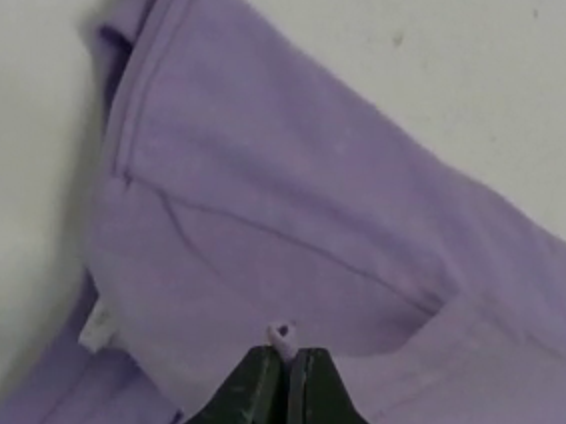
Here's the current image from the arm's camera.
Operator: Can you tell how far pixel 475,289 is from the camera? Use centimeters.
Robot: It's roughly 34.4 centimeters from the lens.
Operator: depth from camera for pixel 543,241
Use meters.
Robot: 0.372 meters, roughly.
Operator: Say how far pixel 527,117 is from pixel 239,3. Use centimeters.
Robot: Somewhere around 16.2 centimeters.
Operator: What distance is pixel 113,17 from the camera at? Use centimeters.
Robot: Close to 29.4 centimeters.
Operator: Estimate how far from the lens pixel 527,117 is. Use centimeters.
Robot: Somewhere near 39.0 centimeters.
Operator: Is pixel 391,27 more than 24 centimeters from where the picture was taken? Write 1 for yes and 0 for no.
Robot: 1
